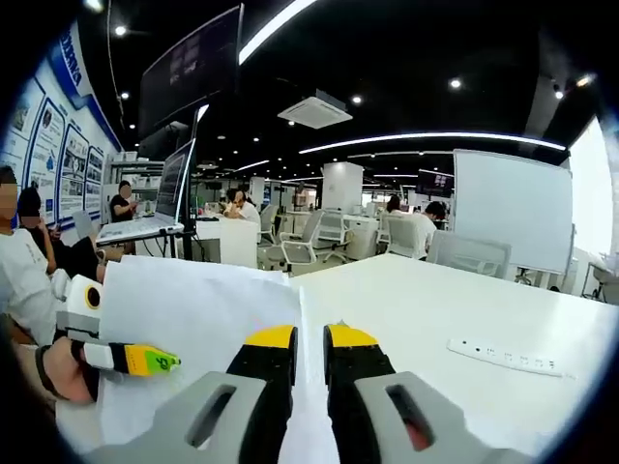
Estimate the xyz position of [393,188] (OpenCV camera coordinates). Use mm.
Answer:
(2211, -1245, 5009)

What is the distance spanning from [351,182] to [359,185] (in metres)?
0.25

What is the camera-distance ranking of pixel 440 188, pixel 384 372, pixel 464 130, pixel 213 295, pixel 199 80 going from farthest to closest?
pixel 464 130 > pixel 440 188 > pixel 199 80 > pixel 213 295 > pixel 384 372

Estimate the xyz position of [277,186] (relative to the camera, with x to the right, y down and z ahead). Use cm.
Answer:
(-91.2, -135.8, 552.3)

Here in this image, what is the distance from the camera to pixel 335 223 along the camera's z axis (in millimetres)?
3476

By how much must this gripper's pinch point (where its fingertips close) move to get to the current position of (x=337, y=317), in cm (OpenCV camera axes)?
(4.4, 11.3, 26.1)

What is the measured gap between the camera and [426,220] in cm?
197.4

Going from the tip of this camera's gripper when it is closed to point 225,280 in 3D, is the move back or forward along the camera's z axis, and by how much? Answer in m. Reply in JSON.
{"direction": "forward", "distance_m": 0.074}

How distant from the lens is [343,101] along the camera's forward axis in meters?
2.95

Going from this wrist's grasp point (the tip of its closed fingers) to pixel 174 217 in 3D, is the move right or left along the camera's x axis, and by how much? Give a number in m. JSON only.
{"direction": "left", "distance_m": 0.386}

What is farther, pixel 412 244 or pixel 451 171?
pixel 451 171

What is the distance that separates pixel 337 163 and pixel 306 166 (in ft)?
2.70

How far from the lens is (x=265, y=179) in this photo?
5.51 m

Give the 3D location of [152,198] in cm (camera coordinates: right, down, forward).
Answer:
(-366.3, -84.3, 365.1)

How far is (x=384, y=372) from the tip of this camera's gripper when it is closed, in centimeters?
6.2

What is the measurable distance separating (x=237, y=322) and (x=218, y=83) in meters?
0.58

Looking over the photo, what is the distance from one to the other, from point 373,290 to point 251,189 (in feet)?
17.82

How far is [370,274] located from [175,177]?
70.9cm

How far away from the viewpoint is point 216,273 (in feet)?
0.68

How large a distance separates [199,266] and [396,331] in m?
0.35

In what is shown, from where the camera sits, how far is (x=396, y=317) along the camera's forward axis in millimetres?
381

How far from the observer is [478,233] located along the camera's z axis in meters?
0.80

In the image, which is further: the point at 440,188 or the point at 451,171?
the point at 451,171

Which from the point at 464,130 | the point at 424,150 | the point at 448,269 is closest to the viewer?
the point at 448,269

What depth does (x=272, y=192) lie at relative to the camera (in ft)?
18.19

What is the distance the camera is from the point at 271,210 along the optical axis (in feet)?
9.22

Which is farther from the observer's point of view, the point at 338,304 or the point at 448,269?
the point at 448,269
